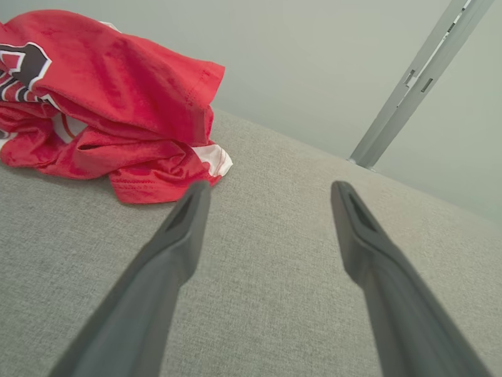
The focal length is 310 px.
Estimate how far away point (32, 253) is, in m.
0.202
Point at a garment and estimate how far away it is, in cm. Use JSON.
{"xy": [94, 98], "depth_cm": 22.8}
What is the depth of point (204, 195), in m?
0.099
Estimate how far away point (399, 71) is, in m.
0.685
